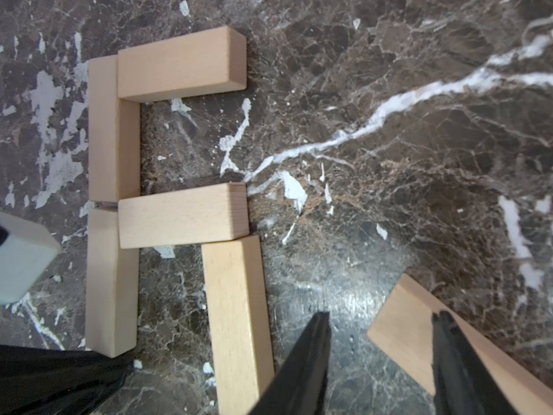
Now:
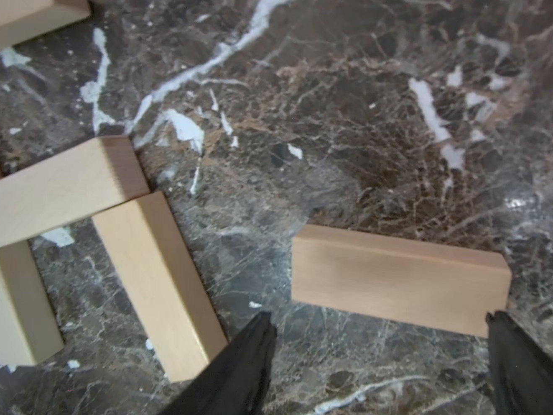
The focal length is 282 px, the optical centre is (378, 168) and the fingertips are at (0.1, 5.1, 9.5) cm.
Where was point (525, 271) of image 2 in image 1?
out of view
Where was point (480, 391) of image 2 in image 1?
out of view
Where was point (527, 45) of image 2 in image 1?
out of view
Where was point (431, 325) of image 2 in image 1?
out of view
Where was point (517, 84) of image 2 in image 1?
out of view
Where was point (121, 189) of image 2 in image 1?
[232, 229]
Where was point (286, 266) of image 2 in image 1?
[348, 334]
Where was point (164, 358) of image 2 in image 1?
[221, 388]
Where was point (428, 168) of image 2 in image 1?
[504, 280]
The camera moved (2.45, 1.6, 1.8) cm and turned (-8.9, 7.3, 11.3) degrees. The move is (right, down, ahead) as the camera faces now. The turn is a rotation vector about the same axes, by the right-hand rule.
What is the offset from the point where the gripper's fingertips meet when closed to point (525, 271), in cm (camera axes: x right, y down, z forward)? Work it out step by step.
In image 1: out of view, so can't triangulate
Estimated depth ≈ 12.1 cm
Right of the camera ≈ 6.3 cm
Down from the camera ≈ 4.1 cm
Offset = (right, down, depth) - fingertips = (6.3, 4.1, 12.1) - (0.1, 5.1, 9.5) = (6.2, -1.0, 2.6) cm
If I closed now, would that point be between the fingertips? no
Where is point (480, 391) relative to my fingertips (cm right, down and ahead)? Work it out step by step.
In image 1: out of view, so can't triangulate
Estimated depth ≈ 13.6 cm
Right of the camera ≈ 4.9 cm
Down from the camera ≈ 10.1 cm
Offset = (right, down, depth) - fingertips = (4.9, 10.1, 13.6) - (0.1, 5.1, 9.5) = (4.8, 5.0, 4.1) cm
If I closed now, would that point be between the fingertips? no
